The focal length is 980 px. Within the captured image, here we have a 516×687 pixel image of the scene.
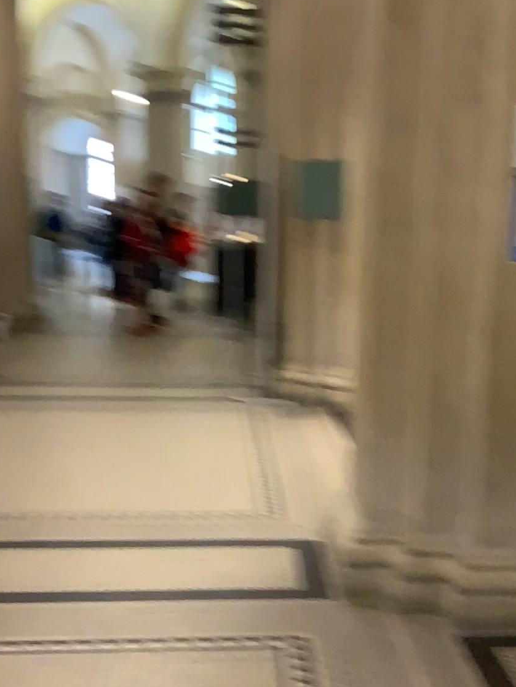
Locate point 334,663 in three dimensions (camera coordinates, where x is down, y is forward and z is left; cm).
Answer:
(105, 316, -25)

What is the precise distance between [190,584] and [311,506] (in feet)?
3.67

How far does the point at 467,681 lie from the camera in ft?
9.99

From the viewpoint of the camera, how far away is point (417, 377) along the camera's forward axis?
366 centimetres

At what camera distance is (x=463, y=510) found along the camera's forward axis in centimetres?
355

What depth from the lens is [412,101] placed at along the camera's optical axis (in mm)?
3562

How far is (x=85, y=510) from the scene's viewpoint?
467 cm

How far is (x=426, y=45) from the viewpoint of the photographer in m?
3.51

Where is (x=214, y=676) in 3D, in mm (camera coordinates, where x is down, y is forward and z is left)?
(1056, 3046, 139)

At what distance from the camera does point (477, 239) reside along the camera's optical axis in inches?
136

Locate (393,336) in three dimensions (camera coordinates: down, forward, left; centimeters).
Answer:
(-3, 370, -51)

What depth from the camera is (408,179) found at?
142 inches

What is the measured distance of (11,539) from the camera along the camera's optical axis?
14.2 ft
